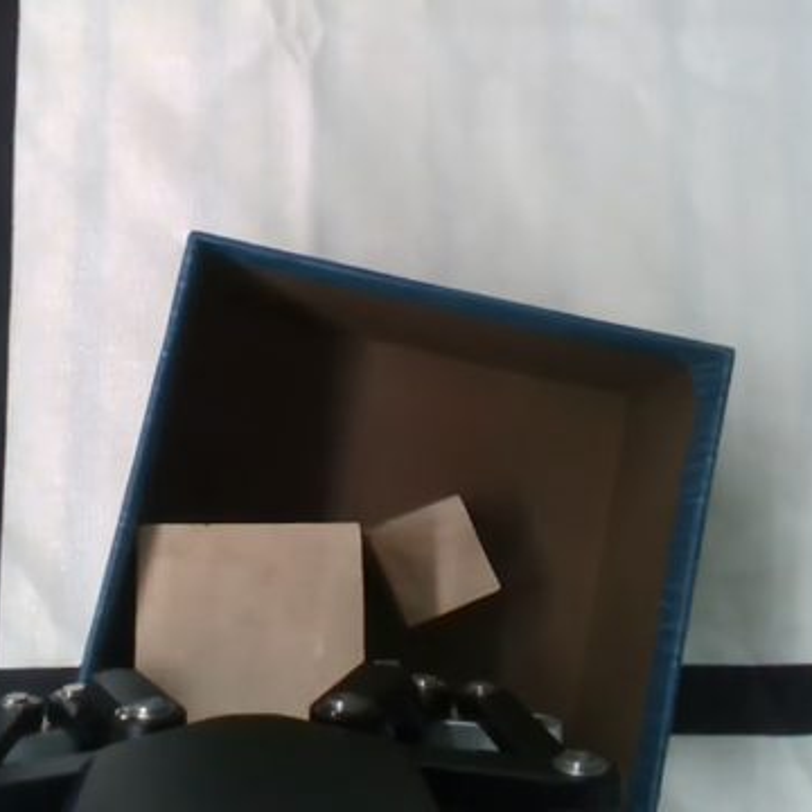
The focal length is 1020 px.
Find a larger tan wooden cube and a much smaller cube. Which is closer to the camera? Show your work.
Larger tan wooden cube: at (242, 598), depth ≈ 26.5 cm
Much smaller cube: at (436, 560), depth ≈ 29.8 cm
Compare the depths: 26.5 < 29.8
Closer: larger tan wooden cube
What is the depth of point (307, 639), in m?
0.264
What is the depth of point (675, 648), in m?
0.255
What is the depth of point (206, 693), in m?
0.261
